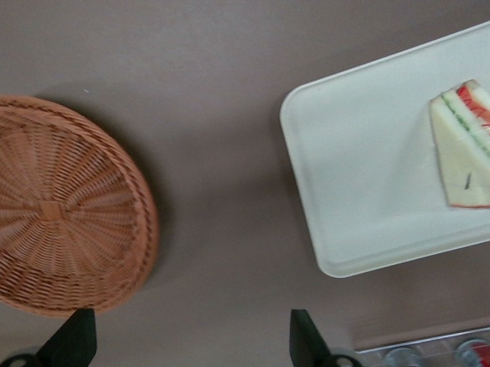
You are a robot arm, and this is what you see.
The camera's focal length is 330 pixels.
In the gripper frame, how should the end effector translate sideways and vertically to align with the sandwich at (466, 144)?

right 11.0 in, up 3.5 in

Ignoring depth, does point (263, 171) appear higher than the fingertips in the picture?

yes

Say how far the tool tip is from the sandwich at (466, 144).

around 14.1 in

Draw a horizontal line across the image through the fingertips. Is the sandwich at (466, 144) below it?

no

